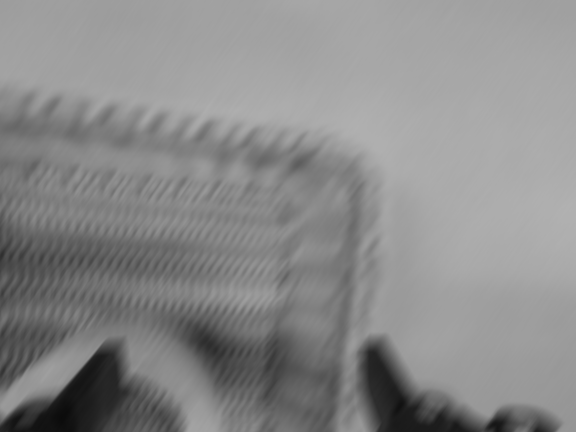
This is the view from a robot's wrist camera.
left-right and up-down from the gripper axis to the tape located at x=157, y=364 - Left by 4 cm / down by 2 cm.
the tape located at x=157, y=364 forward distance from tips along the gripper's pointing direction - 3 cm.
